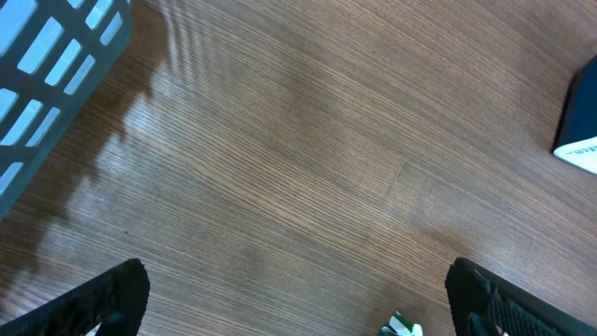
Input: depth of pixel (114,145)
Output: Roughly 9.0 inches.
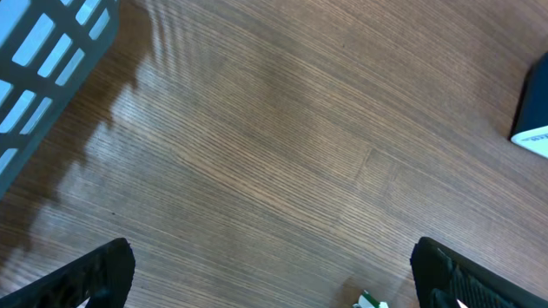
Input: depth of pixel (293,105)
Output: Roughly 10.4 inches.
